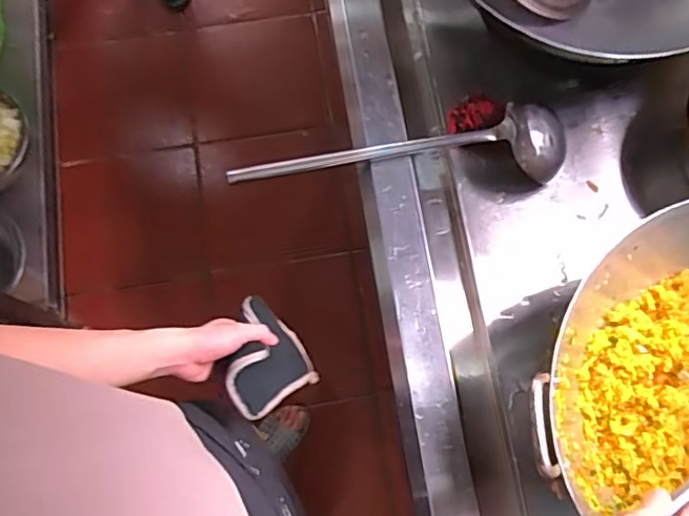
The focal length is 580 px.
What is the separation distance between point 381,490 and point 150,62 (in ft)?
4.890

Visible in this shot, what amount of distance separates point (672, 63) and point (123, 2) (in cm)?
160.1

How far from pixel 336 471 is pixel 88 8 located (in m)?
1.563

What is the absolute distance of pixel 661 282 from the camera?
29.00 inches

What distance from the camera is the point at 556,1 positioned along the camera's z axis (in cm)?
85.9

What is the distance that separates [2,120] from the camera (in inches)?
58.03

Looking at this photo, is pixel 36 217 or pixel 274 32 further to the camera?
pixel 274 32

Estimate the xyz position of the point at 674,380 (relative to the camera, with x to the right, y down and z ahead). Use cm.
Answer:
(40.1, 15.0, 67.5)

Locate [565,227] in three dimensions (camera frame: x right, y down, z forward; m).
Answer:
(0.335, -0.044, 0.868)

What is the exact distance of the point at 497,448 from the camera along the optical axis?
3.361 feet

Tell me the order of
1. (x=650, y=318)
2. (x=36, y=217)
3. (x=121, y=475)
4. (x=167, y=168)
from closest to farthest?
1. (x=121, y=475)
2. (x=650, y=318)
3. (x=36, y=217)
4. (x=167, y=168)

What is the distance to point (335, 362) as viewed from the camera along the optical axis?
65.44 inches

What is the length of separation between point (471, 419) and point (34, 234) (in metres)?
1.207

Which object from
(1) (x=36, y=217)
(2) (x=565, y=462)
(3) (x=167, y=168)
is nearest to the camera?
(2) (x=565, y=462)

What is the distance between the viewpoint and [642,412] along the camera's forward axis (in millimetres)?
678

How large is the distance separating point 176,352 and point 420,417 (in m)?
0.322

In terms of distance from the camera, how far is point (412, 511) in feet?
5.088

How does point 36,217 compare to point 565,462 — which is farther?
point 36,217

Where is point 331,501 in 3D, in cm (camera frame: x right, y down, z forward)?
(-3.3, 69.3, 161.2)

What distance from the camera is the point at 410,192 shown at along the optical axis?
0.844 meters

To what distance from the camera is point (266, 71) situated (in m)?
2.016

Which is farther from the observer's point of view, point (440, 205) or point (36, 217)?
point (36, 217)

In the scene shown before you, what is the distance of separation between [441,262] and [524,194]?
16.3 centimetres
